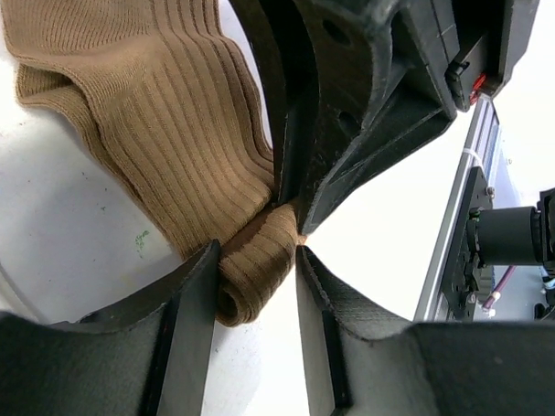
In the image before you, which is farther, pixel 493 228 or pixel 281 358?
pixel 493 228

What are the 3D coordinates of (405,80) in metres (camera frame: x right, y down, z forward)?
(0.043, -0.043, 0.122)

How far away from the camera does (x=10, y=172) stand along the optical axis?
10.7cm

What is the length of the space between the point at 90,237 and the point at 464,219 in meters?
0.378

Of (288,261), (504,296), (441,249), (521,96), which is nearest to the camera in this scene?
(288,261)

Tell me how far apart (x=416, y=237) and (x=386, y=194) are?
63mm

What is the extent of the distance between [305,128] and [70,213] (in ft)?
0.288

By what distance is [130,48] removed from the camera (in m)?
0.129

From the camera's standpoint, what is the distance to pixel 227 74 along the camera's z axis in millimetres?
158

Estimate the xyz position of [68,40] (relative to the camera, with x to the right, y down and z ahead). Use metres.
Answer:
(-0.071, -0.057, 0.120)

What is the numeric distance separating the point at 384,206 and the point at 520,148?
0.479 metres

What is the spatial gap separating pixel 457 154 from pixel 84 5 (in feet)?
1.382

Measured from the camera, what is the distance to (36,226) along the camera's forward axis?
0.363ft

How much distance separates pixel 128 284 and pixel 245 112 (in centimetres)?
9.1

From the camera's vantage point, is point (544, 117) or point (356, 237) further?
point (544, 117)

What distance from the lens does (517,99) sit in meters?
0.564

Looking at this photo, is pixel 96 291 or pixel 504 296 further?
pixel 504 296

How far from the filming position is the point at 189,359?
95mm

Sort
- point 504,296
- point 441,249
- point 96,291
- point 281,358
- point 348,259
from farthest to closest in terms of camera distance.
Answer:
point 504,296 > point 441,249 > point 348,259 > point 281,358 > point 96,291

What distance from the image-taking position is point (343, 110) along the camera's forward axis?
96mm

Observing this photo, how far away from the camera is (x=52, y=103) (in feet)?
0.363

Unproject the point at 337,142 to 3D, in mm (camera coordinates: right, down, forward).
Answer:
(18, -20, 108)

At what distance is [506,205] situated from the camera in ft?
1.900
